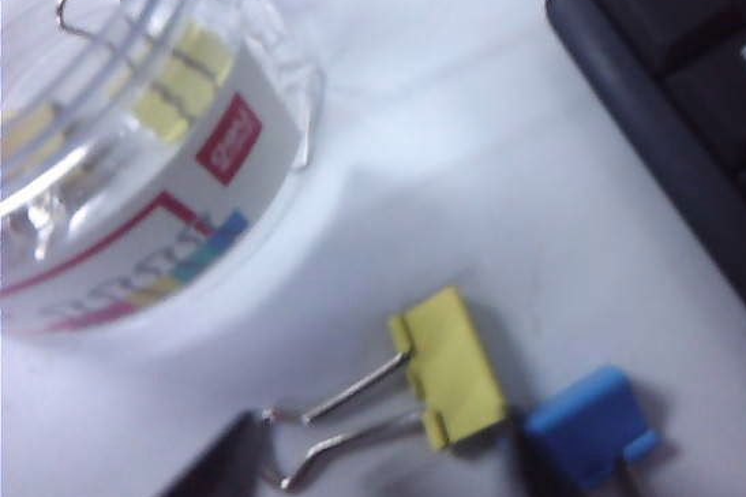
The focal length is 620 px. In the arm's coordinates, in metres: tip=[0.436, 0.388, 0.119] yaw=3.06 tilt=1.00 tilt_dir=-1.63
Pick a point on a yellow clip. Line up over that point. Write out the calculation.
Yellow clip: pixel (449, 367)
Where the gripper would land: (403, 427)
Offset right in the picture ≈ 0.009 m
Offset up in the picture ≈ 0.010 m
Picture right, in the arm's axes = (cos(yaw), sin(yaw)) = (cos(3.06), sin(3.06)) = (-0.997, 0.082)
Picture up, in the arm's axes = (-sin(yaw), cos(yaw)) = (-0.082, -0.997)
Move = offset right × picture right + offset up × picture up = 0.009 × (-0.997, 0.082) + 0.010 × (-0.082, -0.997) = (-0.010, -0.009) m
New position = tip + move = (0.436, 0.388) + (-0.010, -0.009) = (0.426, 0.379) m
Distance to move = √((-0.010)² + (-0.009)²) = 0.013 m
Lined up before the move (within 0.02 m)? 0.013 < 0.02, so yes
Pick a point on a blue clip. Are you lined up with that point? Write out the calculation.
Blue clip: pixel (589, 425)
Where the gripper would land: (403, 427)
Offset right in the picture ≈ 0.034 m
Offset up in the picture ≈ 0.001 m
Picture right, in the arm's axes = (cos(yaw), sin(yaw)) = (cos(3.06), sin(3.06)) = (-0.997, 0.082)
Picture up, in the arm's axes = (-sin(yaw), cos(yaw)) = (-0.082, -0.997)
Move = offset right × picture right + offset up × picture up = 0.034 × (-0.997, 0.082) + 0.001 × (-0.082, -0.997) = (-0.034, 0.002) m
New position = tip + move = (0.436, 0.388) + (-0.034, 0.002) = (0.402, 0.390) m
Distance to move = √((-0.034)² + 0.002²) = 0.034 m
Lined up (within 0.02 m)? 0.034 ≥ 0.02, so no
